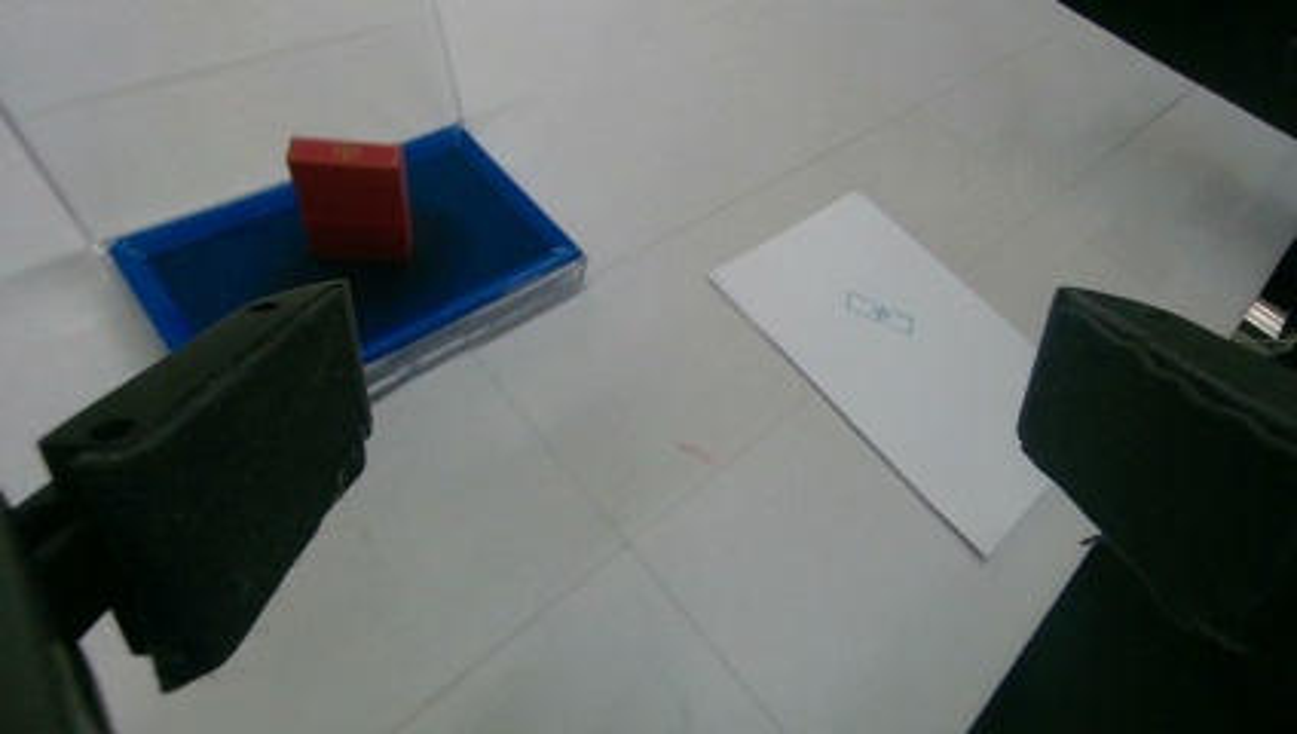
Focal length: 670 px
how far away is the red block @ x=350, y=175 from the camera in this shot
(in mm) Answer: It's 203 millimetres away.
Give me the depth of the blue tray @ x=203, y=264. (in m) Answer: 0.218 metres.
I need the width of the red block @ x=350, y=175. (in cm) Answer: roughly 3.4 centimetres
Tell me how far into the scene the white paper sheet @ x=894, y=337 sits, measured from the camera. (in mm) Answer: It's 281 millimetres away.
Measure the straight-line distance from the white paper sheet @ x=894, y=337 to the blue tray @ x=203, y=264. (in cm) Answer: Roughly 26.0 centimetres.
